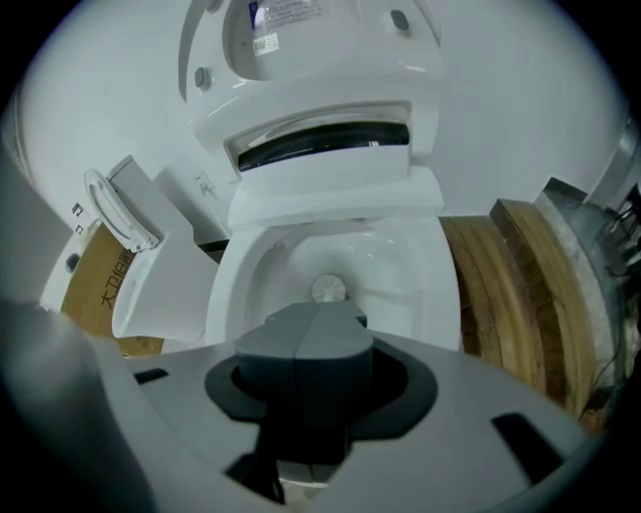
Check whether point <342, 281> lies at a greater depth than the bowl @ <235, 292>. Yes
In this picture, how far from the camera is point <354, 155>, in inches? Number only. 8
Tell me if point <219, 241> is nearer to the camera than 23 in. No
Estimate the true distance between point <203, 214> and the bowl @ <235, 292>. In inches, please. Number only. 26
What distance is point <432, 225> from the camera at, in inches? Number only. 8
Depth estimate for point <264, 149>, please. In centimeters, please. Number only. 22
